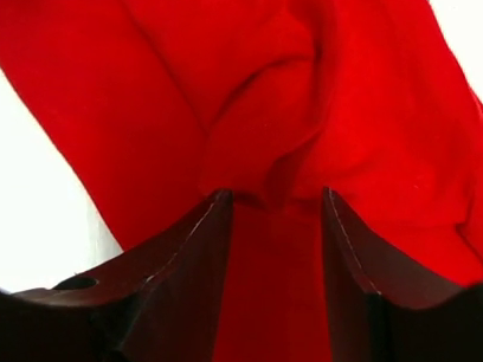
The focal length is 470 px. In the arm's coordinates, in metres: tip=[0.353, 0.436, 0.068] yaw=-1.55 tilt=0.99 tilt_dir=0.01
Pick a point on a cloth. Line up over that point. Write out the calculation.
Cloth: pixel (206, 25)
Where the gripper would land: (277, 200)
Offset right in the picture ≈ -0.027 m
Offset up in the picture ≈ 0.065 m
Picture right, in the arm's axes = (cos(yaw), sin(yaw)) = (cos(-1.55), sin(-1.55)) = (0.021, -1.000)
Picture up, in the arm's axes = (-sin(yaw), cos(yaw)) = (1.000, 0.021)
Move = offset right × picture right + offset up × picture up = -0.027 × (0.021, -1.000) + 0.065 × (1.000, 0.021) = (0.064, 0.028) m
Goal = tip + move = (0.353, 0.436) + (0.064, 0.028) = (0.417, 0.464) m
Length of the move = √(0.064² + 0.028²) = 0.070 m
Already lined up (within 0.02 m)? 0.070 ≥ 0.02, so no
